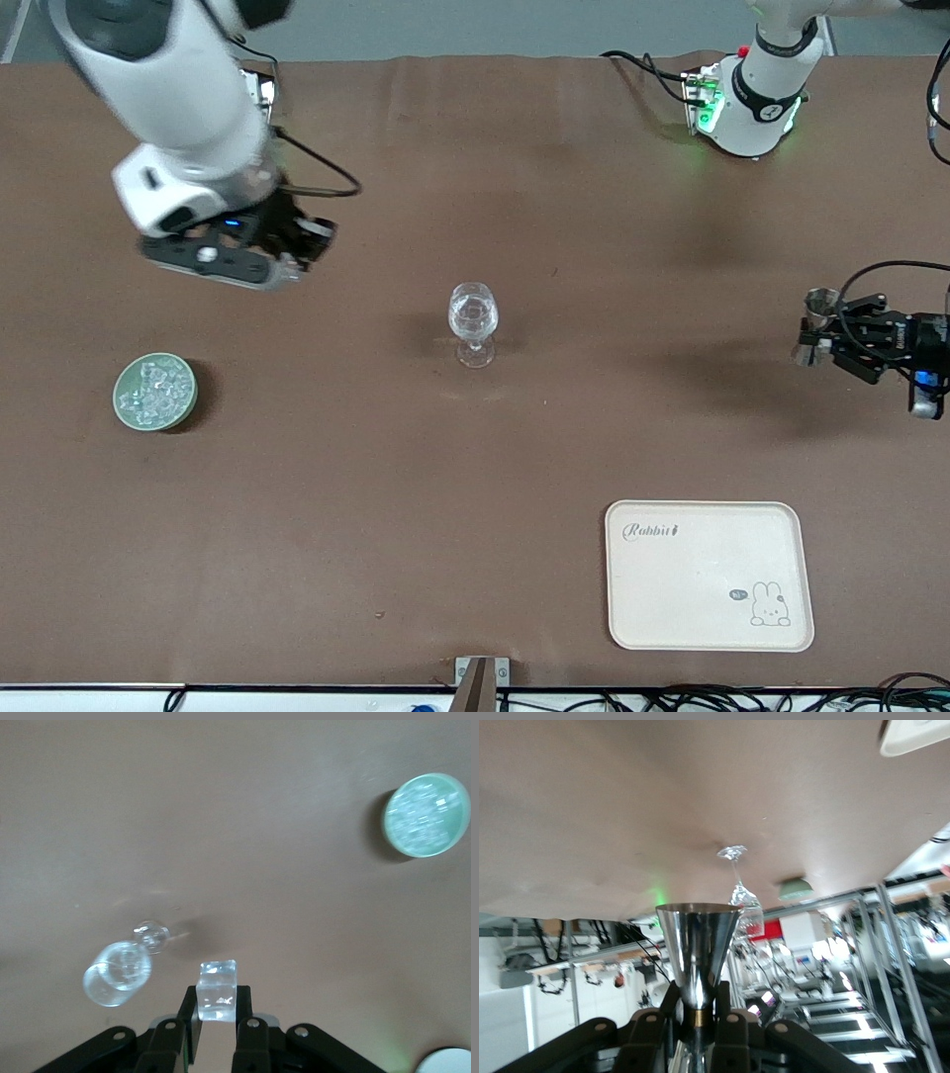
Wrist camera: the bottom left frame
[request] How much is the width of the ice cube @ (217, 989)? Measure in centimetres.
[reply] 2.1
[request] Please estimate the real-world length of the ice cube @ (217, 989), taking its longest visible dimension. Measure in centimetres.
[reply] 3.2
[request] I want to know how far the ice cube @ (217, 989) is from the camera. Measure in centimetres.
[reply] 14.6
